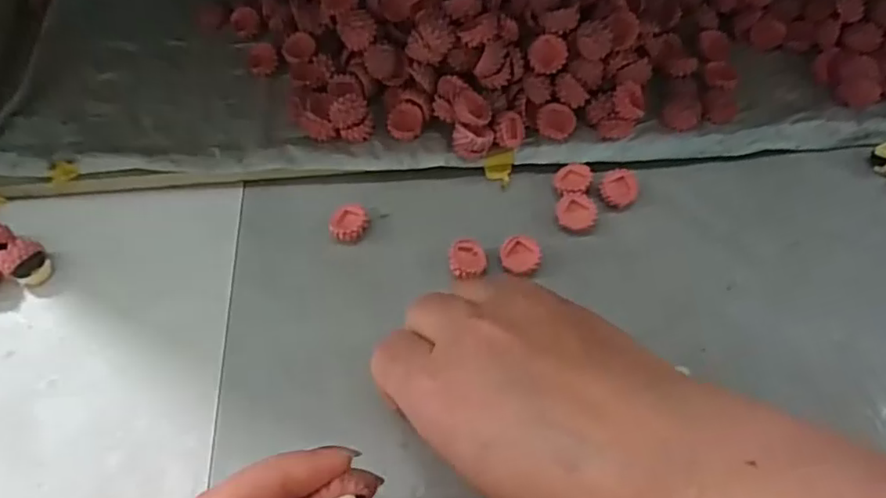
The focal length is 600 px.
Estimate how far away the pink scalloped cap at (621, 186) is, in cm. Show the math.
Edges: (598, 189), (639, 189)
Real size ~ 2.1 cm
Size in pixels = 639 - 598 = 41 px
Distance from the camera = focal length * real size / size in pixels = 600 * 2.1 / 41 = 30.7 cm
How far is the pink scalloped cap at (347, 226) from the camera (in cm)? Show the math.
Edges: (329, 224), (369, 224)
Real size ~ 2.1 cm
Size in pixels = 369 - 329 = 40 px
Distance from the camera = focal length * real size / size in pixels = 600 * 2.1 / 40 = 31.5 cm
